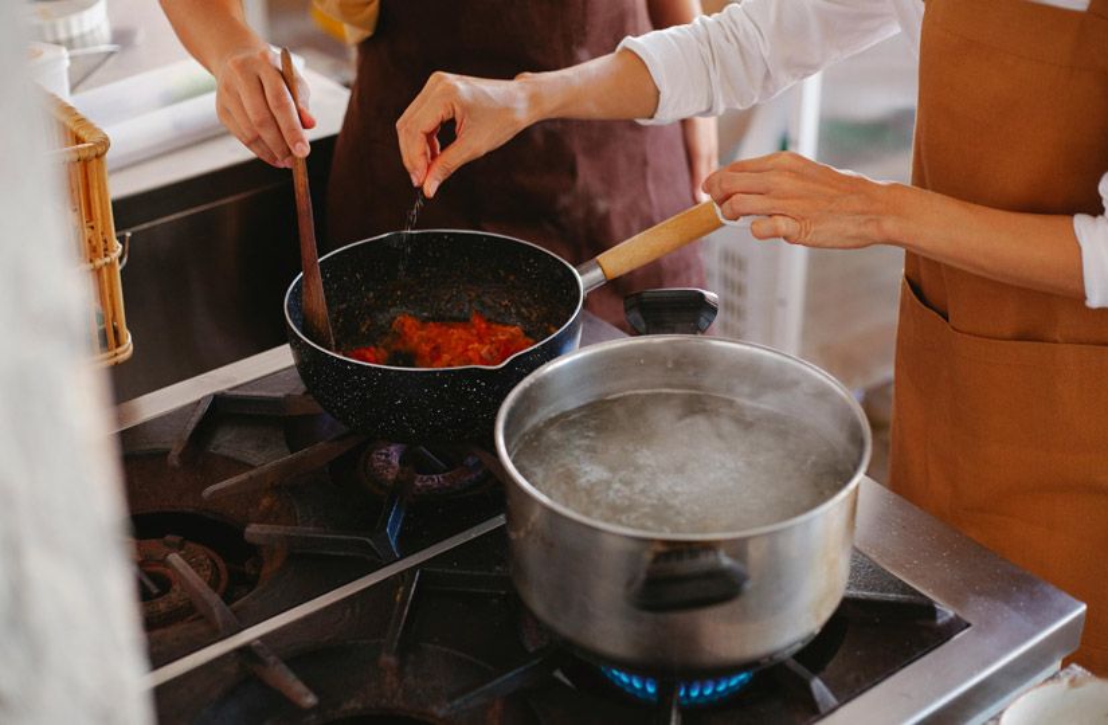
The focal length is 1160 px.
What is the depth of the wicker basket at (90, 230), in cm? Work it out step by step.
Opposite edges: (71, 105), (121, 363)
Real span ≈ 27.6 cm
Apparent span = sqrt((121 - 71)^2 + (363 - 105)^2) = 263 px
Depth = focal length * real span / apparent span = 1160 * 27.6 / 263 = 121.7 cm
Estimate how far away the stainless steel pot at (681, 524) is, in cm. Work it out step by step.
Opposite edges: (495, 446), (871, 446)
Real span ≈ 26.0 cm
Apparent span = 871 - 495 = 376 px
Depth = focal length * real span / apparent span = 1160 * 26.0 / 376 = 80.2 cm
